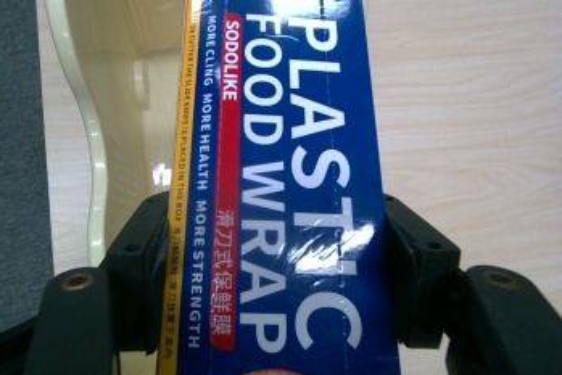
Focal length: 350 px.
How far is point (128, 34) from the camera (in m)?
0.33
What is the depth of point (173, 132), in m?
0.38
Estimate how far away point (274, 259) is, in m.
0.08
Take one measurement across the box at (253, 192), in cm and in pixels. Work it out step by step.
True size: about 5.4 cm
Endpoints: (171, 192), (380, 192)
Size in pixels = 380 - 171 = 209 px
